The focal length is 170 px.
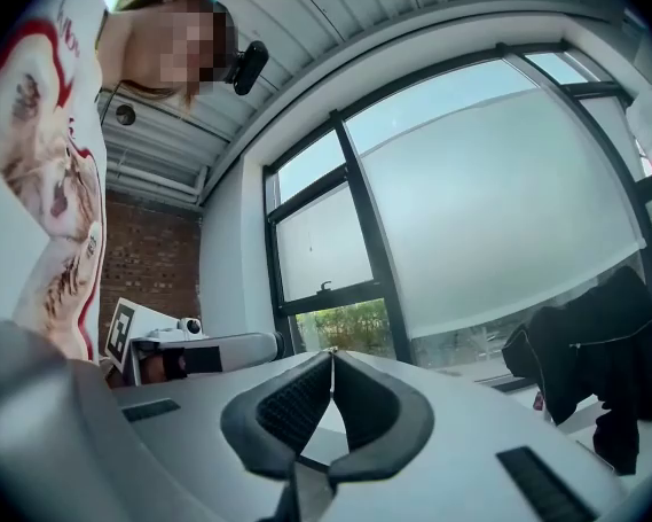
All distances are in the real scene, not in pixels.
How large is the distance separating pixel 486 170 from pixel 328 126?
53.07 inches

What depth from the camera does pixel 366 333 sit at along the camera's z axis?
1.02 m

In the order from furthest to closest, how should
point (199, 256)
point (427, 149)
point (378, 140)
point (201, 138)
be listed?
point (199, 256)
point (201, 138)
point (378, 140)
point (427, 149)

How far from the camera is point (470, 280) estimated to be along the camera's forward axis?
721 millimetres

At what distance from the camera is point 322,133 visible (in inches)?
56.02

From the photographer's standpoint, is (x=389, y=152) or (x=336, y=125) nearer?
(x=389, y=152)

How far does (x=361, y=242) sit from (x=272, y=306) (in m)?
0.88

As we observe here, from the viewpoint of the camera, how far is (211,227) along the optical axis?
185.3 cm

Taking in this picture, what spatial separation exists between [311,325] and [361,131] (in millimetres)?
1609

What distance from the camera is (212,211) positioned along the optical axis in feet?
6.30

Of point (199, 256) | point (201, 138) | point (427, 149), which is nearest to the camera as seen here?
point (427, 149)

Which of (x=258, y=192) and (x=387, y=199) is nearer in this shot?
(x=387, y=199)

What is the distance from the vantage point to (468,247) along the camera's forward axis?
744mm

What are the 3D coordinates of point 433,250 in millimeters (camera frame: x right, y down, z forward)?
(586, -59, 850)

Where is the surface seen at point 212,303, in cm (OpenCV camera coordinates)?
(-115.4, 42.3, 157.8)

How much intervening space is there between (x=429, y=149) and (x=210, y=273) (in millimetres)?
2220

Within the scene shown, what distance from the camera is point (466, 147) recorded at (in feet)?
2.49

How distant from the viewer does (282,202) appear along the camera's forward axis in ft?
5.27

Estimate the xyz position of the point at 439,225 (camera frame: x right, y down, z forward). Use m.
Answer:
(0.626, -0.201, 0.845)

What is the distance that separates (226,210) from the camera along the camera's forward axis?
163.5 cm

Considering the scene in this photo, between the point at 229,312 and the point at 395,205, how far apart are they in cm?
148.7

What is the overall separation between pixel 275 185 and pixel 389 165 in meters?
1.18

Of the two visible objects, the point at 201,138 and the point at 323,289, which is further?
the point at 201,138
